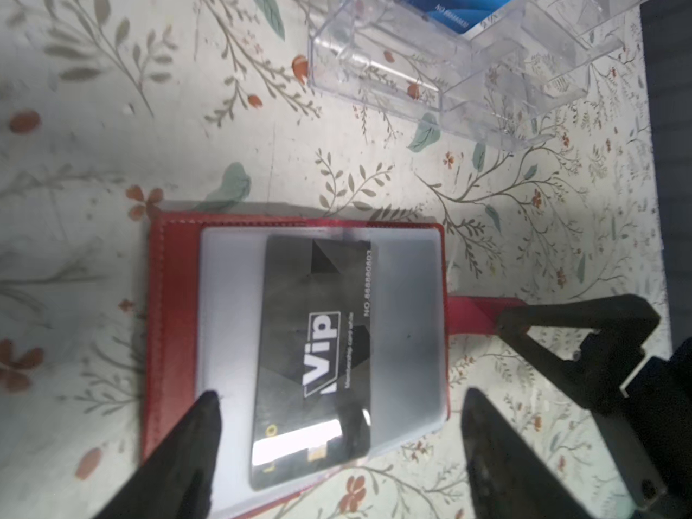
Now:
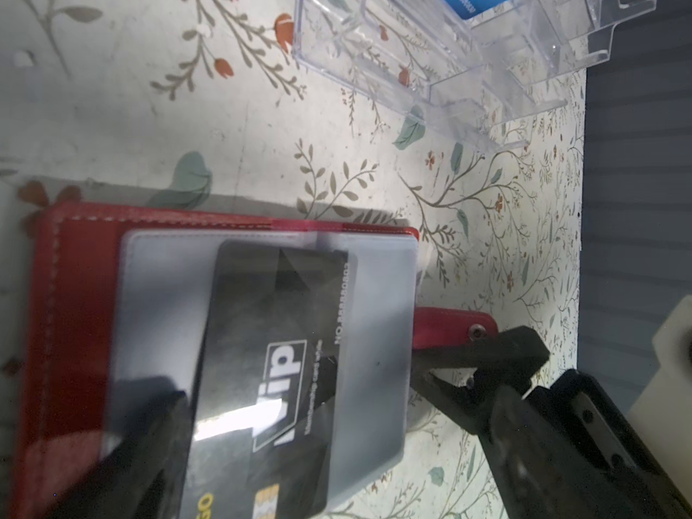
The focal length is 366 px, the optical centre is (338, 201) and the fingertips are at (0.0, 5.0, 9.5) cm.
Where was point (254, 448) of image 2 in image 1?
[305, 394]
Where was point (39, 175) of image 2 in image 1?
[138, 182]
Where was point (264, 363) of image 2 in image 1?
[308, 327]
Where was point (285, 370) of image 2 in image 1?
[325, 334]
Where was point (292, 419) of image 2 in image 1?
[333, 374]
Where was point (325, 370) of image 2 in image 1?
[358, 337]
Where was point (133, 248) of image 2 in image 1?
[207, 239]
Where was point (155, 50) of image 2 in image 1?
[206, 94]
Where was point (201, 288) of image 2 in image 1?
[256, 269]
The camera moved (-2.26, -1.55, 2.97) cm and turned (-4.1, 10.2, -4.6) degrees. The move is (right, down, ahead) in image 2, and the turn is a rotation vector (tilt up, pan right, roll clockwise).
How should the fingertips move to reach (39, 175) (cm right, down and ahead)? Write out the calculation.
Match in image 1: (138, 182)
Lens distortion: small
Corrected for the turn = (138, 182) rotated by (4.1, -10.2, 4.6) degrees = (45, 130)
Shift in y = 130 - 175 = -45 px
Pixels from centre = 130 - 201 = -71 px
Depth = (focal length * move down - pixels from centre * move ahead) / shift = (366 * (-1.55) - (-71) * 2.97) / (-45) = (-567.3 - (-210.87)) / (-45) = -356.43 / (-45) = 7.9 cm
Right of the camera = (x - centre x) * depth / focal length = (39 - 338) * 7.9 / 366 = -6.5 cm
Down from the camera = (y - centre y) * depth / focal length = (175 - 201) * 7.9 / 366 = -0.6 cm
Offset = (right, down, depth) - fingertips = (-6.5, -0.6, 7.9) - (0.0, 5.0, 9.5) = (-6.5, -5.6, -1.6) cm
Would closing now pinch that exact spot? no
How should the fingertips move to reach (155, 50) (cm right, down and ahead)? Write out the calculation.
Match in image 1: (206, 94)
Lens distortion: small
Corrected for the turn = (206, 94) rotated by (4.1, -10.2, 4.6) degrees = (133, 40)
Shift in x = 133 - 155 = -22 px
Pixels from centre = 133 - 338 = -205 px
Depth = (focal length * move right - pixels from centre * move ahead) / shift = (366 * (-2.26) - (-205) * 2.97) / (-22) = (-827.16 - (-608.85)) / (-22) = -218.31 / (-22) = 9.9 cm
Right of the camera ~ -5.0 cm
Down from the camera ~ -3.8 cm
Offset = (right, down, depth) - fingertips = (-5.0, -3.8, 9.9) - (0.0, 5.0, 9.5) = (-5.0, -8.8, 0.4) cm
Would closing now pinch that exact spot? no
